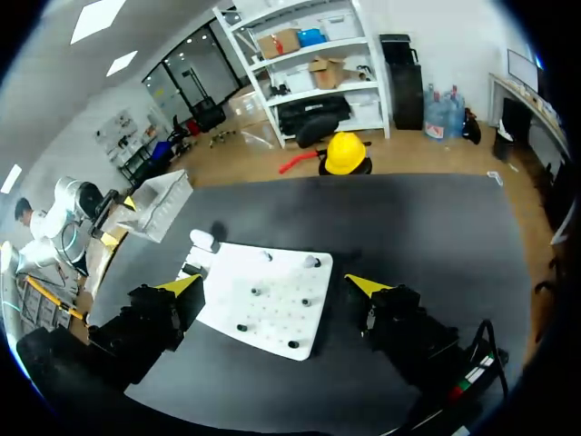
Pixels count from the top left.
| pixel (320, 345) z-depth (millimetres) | 198 |
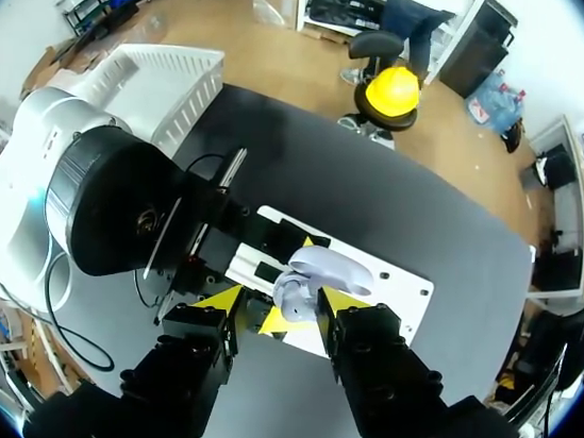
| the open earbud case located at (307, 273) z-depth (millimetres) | 113 |
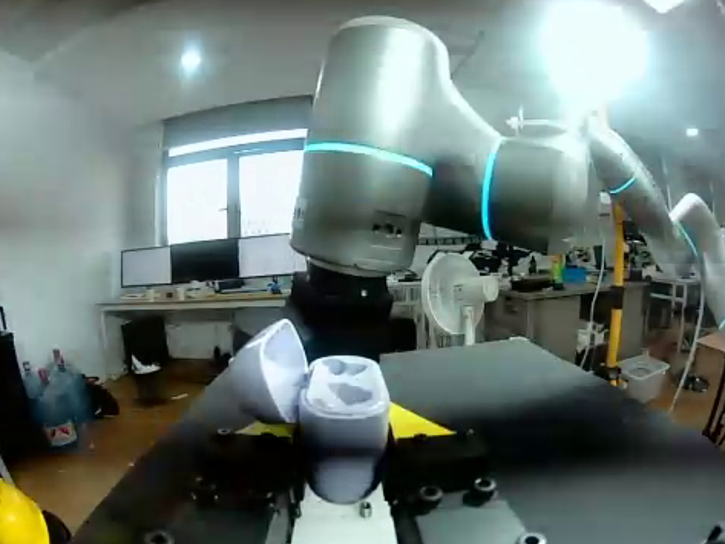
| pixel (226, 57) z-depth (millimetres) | 2051 |
